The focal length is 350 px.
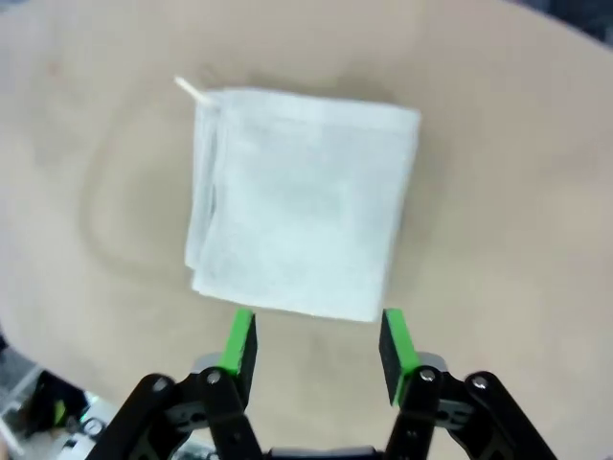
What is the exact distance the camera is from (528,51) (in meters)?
0.22

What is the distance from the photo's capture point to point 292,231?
0.950ft

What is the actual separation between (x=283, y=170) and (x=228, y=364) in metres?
0.19

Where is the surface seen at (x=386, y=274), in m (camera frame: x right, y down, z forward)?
(0.071, 0.034, 0.307)

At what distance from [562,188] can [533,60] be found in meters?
0.12

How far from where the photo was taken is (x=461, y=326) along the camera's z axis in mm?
313

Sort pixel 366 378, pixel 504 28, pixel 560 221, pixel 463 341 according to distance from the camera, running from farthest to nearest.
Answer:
pixel 366 378 → pixel 463 341 → pixel 560 221 → pixel 504 28

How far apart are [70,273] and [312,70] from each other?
0.38 m

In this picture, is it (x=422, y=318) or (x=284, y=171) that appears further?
(x=422, y=318)

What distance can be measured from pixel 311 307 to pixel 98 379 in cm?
39.9

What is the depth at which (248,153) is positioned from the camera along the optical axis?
280 millimetres

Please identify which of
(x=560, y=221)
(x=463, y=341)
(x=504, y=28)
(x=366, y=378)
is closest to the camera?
(x=504, y=28)

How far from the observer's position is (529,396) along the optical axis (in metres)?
0.33

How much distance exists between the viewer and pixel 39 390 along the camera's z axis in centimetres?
136.2

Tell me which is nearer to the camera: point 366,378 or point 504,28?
point 504,28

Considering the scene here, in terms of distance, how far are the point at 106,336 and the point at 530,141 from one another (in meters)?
0.53

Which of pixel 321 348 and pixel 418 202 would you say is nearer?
pixel 418 202

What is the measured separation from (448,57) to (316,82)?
11.0 cm

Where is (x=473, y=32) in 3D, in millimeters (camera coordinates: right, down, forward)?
(135, -166, 225)

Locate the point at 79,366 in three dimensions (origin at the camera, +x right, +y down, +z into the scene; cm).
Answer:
(-36.6, 20.8, 44.8)

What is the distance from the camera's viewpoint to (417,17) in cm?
22.9

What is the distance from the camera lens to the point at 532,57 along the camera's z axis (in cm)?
22.0

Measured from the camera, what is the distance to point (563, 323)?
0.961ft
